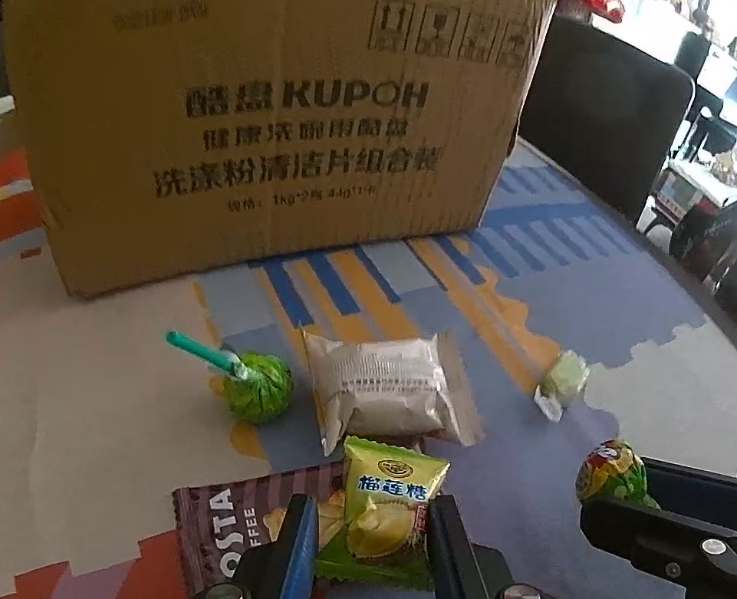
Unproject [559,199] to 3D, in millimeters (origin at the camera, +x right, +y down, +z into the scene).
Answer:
(151, -85, 352)

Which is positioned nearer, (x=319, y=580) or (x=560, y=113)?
(x=319, y=580)

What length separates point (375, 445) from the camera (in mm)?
135

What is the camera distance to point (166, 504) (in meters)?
0.142

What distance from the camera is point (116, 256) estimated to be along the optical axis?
0.639ft

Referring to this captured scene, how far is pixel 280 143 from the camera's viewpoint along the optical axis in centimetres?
19.4

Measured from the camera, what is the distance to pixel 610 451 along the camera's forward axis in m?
0.138

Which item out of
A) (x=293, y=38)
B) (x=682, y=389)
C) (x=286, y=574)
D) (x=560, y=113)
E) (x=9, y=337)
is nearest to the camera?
(x=286, y=574)

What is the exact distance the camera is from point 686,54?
8.951 ft

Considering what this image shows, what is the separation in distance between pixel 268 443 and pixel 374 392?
0.045 metres

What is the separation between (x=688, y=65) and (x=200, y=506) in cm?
416.6

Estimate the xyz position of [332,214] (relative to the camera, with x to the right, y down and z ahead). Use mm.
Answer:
(-18, -43, 234)

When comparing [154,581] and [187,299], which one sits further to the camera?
[187,299]

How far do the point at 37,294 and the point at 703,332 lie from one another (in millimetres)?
409

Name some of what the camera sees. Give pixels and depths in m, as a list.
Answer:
- durian candy (382, 517): 0.110 m
- box (271, 130): 0.187 m

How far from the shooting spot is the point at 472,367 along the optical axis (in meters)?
0.207

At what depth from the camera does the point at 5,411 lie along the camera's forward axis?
0.155 m

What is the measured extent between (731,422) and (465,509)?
186 mm
